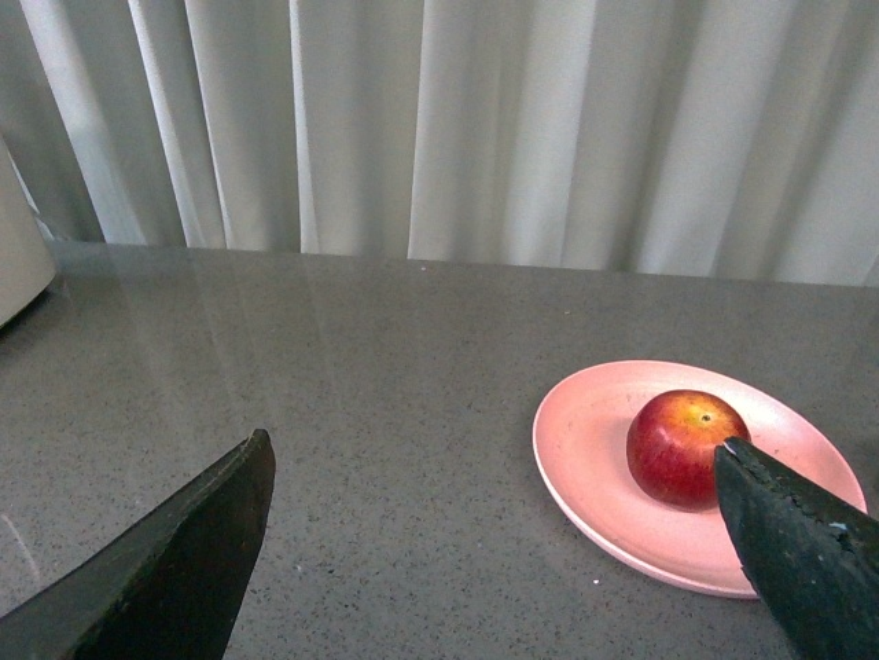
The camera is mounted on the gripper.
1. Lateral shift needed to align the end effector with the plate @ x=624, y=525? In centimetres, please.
right: 11.8
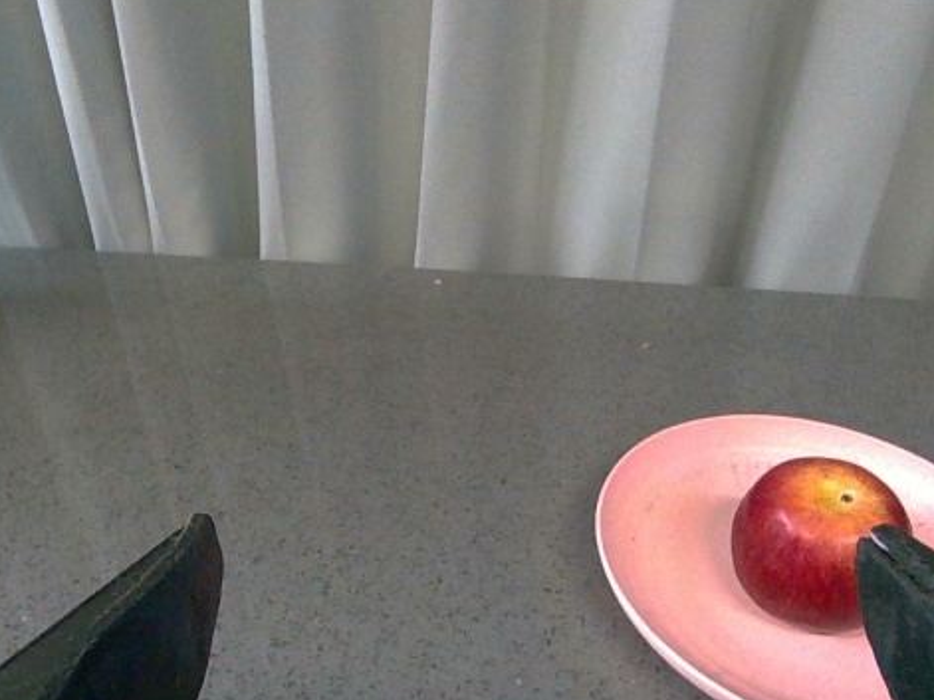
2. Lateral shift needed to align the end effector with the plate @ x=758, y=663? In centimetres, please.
right: 13.1
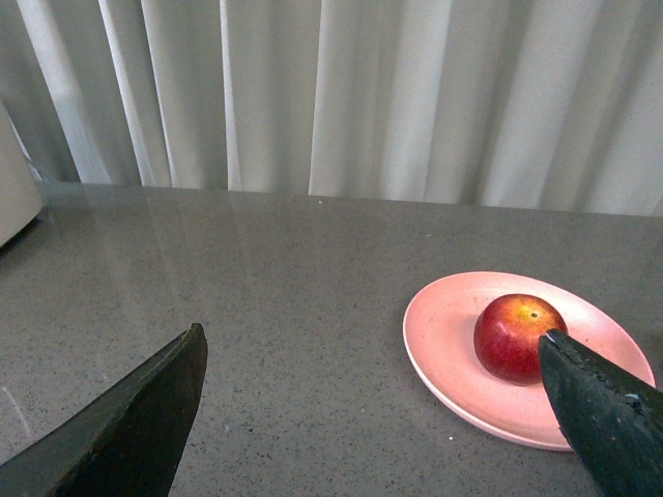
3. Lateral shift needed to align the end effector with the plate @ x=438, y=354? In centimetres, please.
right: 10.0
